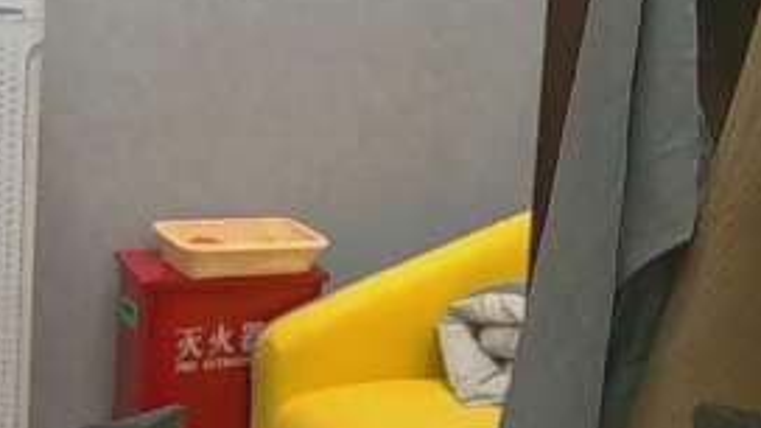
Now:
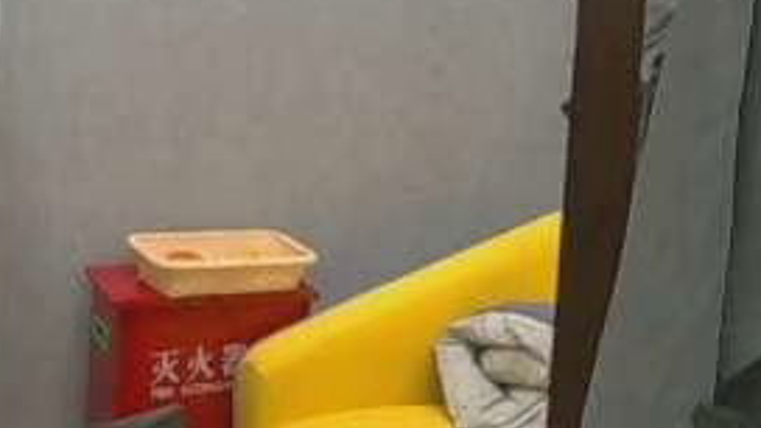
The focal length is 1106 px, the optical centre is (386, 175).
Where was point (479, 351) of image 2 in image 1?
[478, 328]
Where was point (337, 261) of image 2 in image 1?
[346, 246]
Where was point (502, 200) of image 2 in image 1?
[499, 189]
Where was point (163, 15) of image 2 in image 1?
[186, 19]
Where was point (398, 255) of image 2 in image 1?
[403, 244]
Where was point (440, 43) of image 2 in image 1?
[442, 45]
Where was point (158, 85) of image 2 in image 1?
[181, 84]
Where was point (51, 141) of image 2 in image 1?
[83, 135]
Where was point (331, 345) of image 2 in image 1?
[342, 323]
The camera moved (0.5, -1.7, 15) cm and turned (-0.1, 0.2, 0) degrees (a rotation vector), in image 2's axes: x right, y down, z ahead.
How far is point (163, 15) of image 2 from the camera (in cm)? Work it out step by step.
Same point in image 1: (186, 19)
Lens distortion: small
Without the rotation = (186, 19) rotated by (0.1, -0.2, 0) degrees = (182, 17)
Disparity in x = 182 - 163 = 19 px
Pixels from centre = 182 - 386 = -204 px
Depth = (focal length * move right - pixels from centre * move ahead) / disparity = (1106 * 0.5 - (-204) * 15) / 19 = (553 - (-3060)) / 19 = 3613 / 19 = 190.2 cm
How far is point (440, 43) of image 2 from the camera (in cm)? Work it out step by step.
Same point in image 1: (442, 45)
Lens distortion: small
Without the rotation = (442, 45) rotated by (0.1, -0.2, 0) degrees = (438, 43)
Disparity in x = 438 - 440 = -2 px, too small to triangulate
Depth: about 214.2 cm
